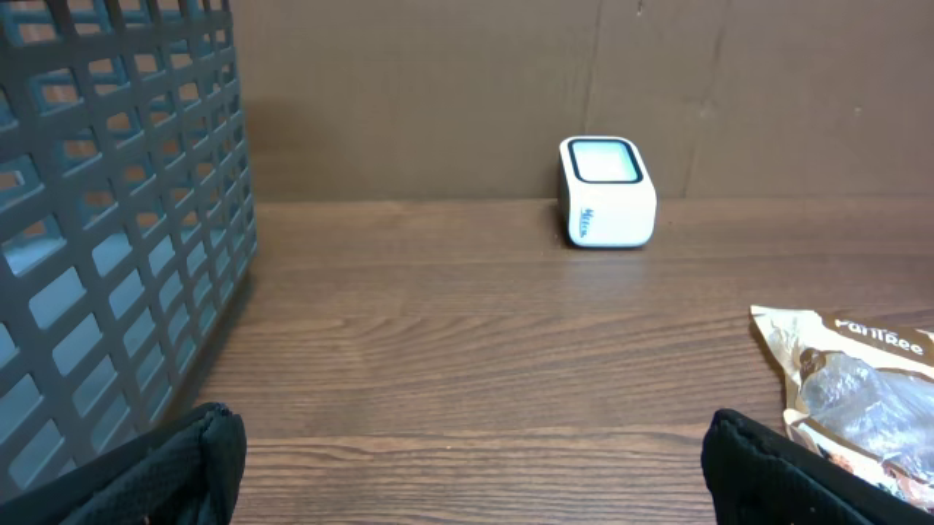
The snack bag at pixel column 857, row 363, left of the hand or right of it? right
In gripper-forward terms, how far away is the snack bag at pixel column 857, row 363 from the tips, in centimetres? 16.7
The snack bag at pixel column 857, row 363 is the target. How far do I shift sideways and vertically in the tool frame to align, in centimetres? 24.5 right; 11.4 down
